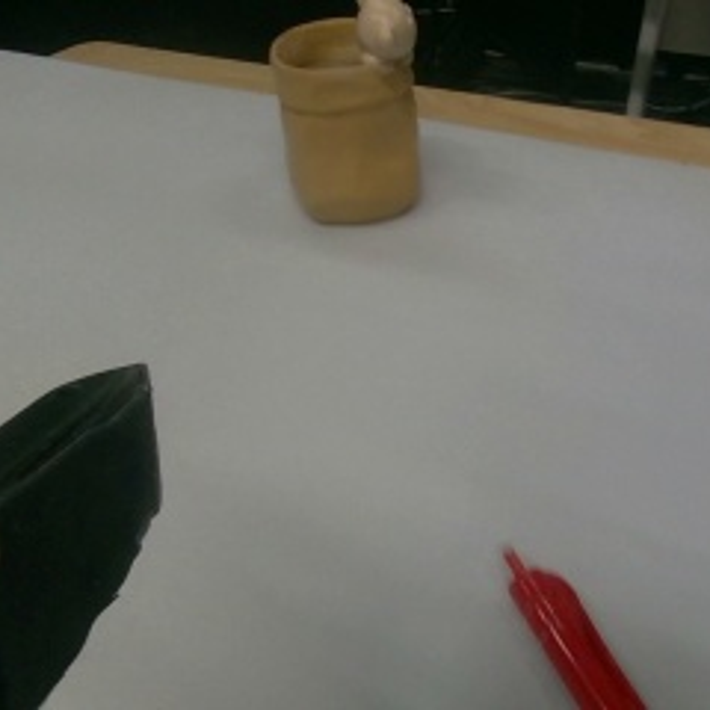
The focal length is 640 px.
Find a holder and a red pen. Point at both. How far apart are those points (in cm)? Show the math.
Holder: at (350, 134), depth: about 30.4 cm
Red pen: at (569, 628), depth: about 17.3 cm
Difference in the image plane: about 19.2 cm
Depth difference = 30.4 - 17.3 = 13.1 cm
Total distance = sqrt(difference in the image plane^2 + depth difference^2) = sqrt(19.2^2 + 13.1^2) = 23.2 cm
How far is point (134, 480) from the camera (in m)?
0.077
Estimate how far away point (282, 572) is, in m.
0.197
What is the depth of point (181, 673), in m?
0.177
